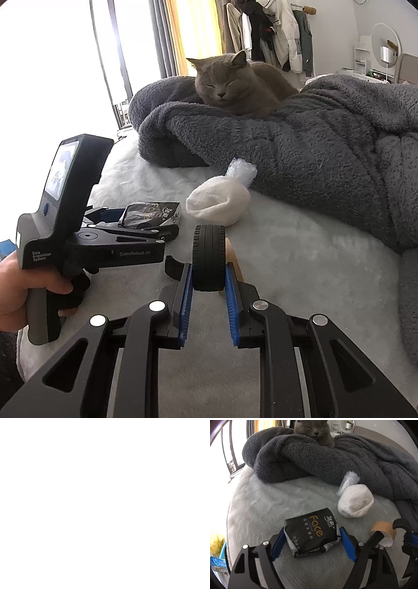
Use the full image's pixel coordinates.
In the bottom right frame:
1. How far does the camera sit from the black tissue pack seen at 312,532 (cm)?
9.6cm.
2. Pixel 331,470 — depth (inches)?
6.0in.
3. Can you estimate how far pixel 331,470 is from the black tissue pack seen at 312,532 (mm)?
127mm.
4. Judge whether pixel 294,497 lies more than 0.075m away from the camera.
Yes.
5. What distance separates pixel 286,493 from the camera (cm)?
16.3cm.
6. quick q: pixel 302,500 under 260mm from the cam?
Yes.
